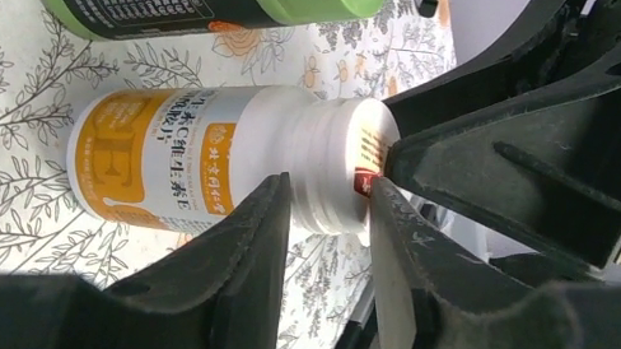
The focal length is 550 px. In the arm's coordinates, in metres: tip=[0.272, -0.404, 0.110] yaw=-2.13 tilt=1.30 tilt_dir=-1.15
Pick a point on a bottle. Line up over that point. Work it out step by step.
Bottle: at (176, 150)
Going straight down, the gripper lands at: (326, 188)
Error right in the image ≈ -0.007 m
Error up in the image ≈ 0.010 m
Image right, in the arm's axes = (cos(yaw), sin(yaw)) = (cos(-2.13), sin(-2.13)) = (-0.531, -0.848)
Image up, in the arm's axes = (-sin(yaw), cos(yaw)) = (0.848, -0.531)
Move = error right · image right + error up · image up = -0.007 · (-0.531, -0.848) + 0.010 · (0.848, -0.531) = (0.012, 0.001) m
Goal = tip + move = (0.272, -0.404) + (0.012, 0.001) = (0.284, -0.403) m
Distance to move = √(0.012² + 0.001²) = 0.012 m
Lined up already (within 0.02 m)? 0.012 < 0.02, so yes
